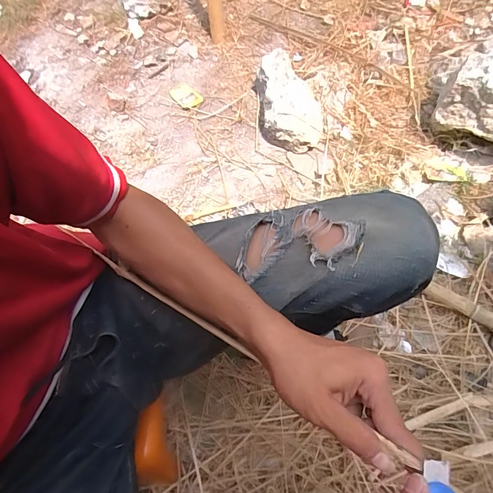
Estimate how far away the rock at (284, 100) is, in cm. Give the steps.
Edges: (279, 48), (296, 153)
True span ~ 30.3 cm
Span in the image = sqrt((296 - 279)**2 + (153 - 48)**2) = 106 px
Focal length ~ 380 px
Distance from the camera = focal length * true span / span in the image = 380 * 30.3 / 106 = 108.6 cm
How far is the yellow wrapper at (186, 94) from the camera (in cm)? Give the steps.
Edges: (176, 87), (196, 107)
True span ~ 8.6 cm
Span in the image = sqrt((196 - 176)**2 + (107 - 87)**2) = 28 px
Distance from the camera = focal length * true span / span in the image = 380 * 8.6 / 28 = 116.7 cm
